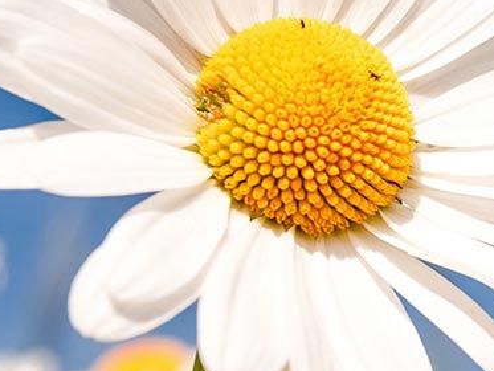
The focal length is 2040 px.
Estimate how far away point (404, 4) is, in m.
0.151
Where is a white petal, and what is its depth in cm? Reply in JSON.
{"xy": [73, 160], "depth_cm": 12.5}
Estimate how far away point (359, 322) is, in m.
0.134
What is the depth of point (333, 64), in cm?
14.2
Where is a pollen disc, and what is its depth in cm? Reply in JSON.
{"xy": [305, 123], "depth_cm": 14.2}
